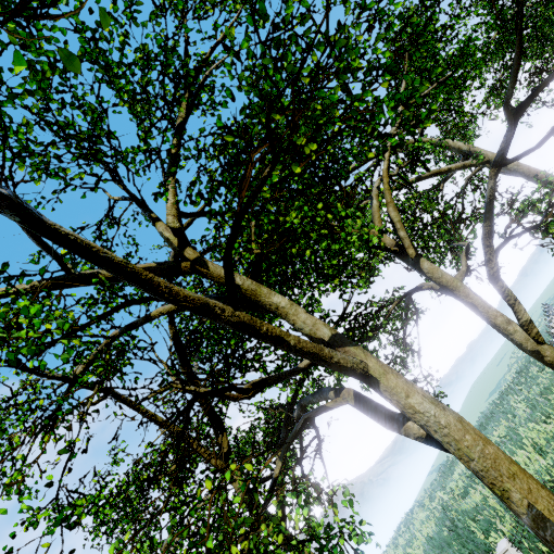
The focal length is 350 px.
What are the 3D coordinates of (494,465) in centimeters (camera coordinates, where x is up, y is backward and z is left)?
(-249, -450, -289)

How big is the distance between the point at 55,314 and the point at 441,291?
9.72m

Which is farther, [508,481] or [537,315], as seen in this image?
[537,315]

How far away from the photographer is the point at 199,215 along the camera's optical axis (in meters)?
8.84

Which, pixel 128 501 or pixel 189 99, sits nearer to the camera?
pixel 189 99

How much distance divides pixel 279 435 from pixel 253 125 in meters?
10.5

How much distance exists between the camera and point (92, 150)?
817 centimetres

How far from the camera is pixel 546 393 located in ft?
73.4

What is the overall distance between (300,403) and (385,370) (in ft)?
12.9

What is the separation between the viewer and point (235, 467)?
587 centimetres

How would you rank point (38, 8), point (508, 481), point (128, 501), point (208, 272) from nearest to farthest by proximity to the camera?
point (38, 8) < point (508, 481) < point (208, 272) < point (128, 501)

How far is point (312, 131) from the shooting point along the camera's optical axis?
5.24 metres

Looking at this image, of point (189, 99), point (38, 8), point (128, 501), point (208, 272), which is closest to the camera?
point (38, 8)

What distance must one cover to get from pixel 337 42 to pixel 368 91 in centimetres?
92

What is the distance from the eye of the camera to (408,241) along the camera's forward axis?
32.4 ft

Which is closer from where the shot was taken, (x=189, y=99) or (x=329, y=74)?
(x=329, y=74)

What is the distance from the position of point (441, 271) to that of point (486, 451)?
5.43 meters

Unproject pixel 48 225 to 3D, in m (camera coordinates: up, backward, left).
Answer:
(0.55, -3.78, 2.39)

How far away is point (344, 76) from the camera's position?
4.86 m

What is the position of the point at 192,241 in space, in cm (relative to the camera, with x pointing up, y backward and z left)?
(180, -1771, 419)

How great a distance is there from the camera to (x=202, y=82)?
346 inches

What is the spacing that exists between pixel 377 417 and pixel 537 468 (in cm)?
1578

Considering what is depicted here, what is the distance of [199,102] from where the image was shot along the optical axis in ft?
31.3
